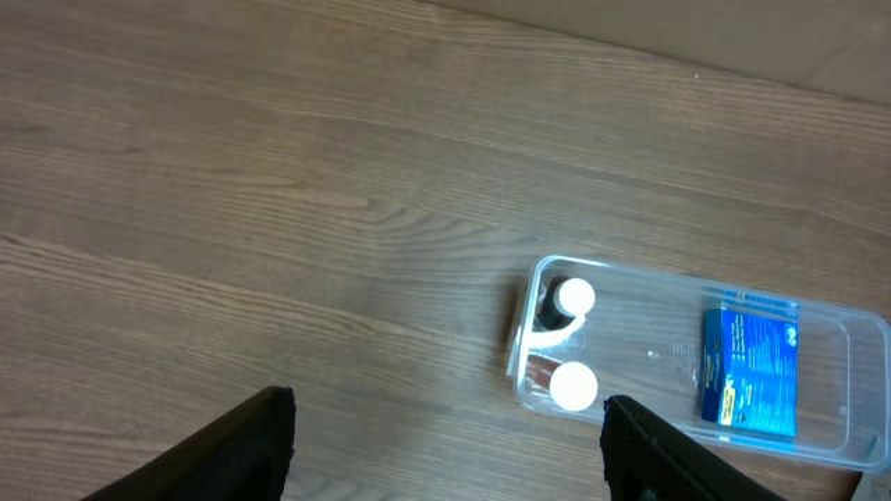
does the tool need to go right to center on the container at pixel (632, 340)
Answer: Yes.
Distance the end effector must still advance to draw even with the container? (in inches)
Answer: 12.6
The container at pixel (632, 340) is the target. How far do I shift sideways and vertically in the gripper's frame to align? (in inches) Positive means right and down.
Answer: (7.7, 8.8)
